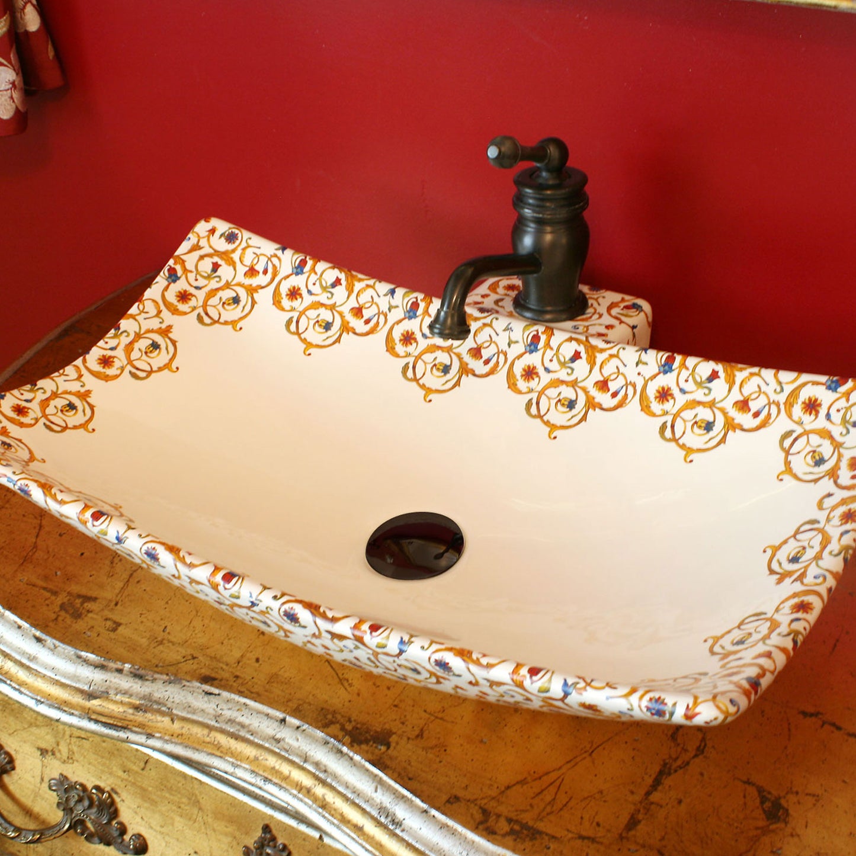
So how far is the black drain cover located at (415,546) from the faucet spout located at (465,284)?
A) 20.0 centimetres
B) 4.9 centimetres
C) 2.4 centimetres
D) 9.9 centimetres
A
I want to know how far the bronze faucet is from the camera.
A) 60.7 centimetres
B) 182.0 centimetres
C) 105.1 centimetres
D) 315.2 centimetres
C
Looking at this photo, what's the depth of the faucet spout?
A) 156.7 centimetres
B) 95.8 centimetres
B
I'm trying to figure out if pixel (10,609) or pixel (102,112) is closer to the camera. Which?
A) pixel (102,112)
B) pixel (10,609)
B
